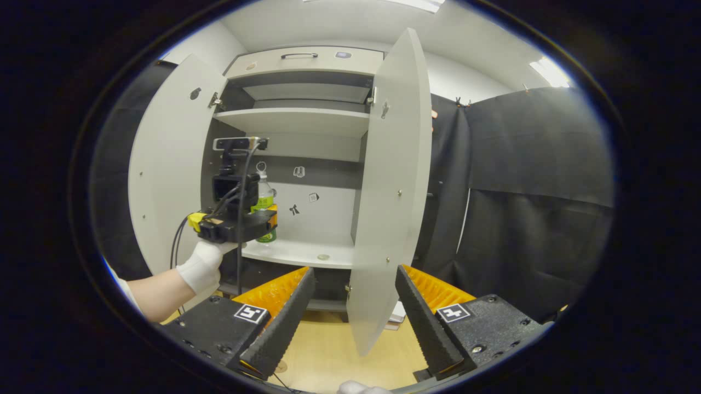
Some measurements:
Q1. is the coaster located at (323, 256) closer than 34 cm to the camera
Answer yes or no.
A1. No

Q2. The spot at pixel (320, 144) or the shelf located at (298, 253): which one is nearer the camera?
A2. shelf located at (298, 253)

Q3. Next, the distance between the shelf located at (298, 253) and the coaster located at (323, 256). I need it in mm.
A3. 78

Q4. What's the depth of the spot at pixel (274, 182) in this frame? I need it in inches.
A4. 25.2

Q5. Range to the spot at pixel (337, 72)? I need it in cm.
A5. 38.2

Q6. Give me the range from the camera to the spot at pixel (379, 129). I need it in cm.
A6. 31.6

